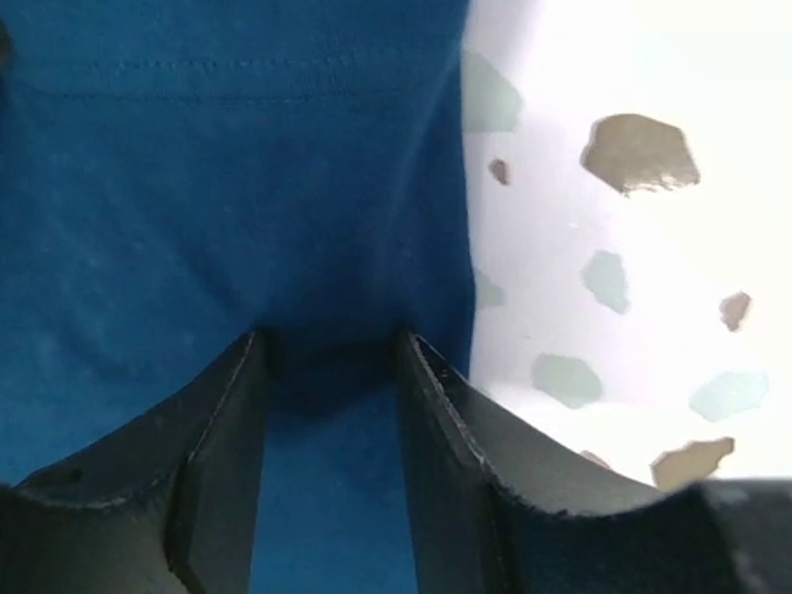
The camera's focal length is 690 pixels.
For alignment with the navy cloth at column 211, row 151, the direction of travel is left.
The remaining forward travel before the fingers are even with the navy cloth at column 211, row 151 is 0.02 metres.
